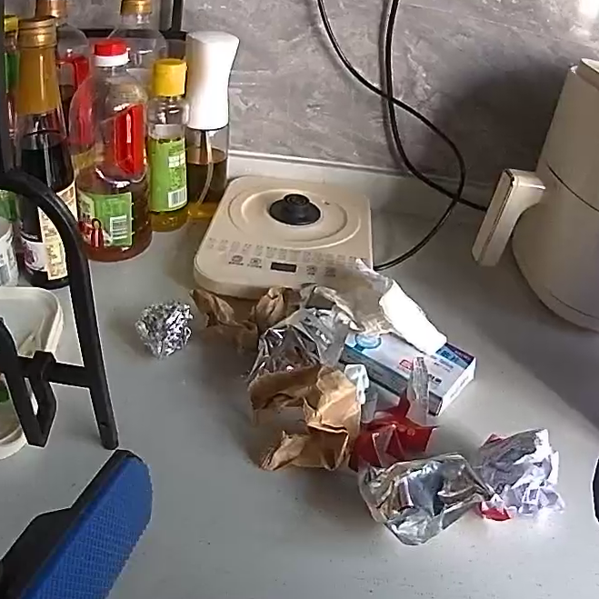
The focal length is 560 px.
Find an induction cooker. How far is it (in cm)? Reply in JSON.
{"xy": [284, 232], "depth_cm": 57.9}
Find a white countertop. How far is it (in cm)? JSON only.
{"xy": [225, 589], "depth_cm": 29.5}
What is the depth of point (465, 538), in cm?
35.4
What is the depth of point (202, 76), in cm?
53.4
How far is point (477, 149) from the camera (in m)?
0.689
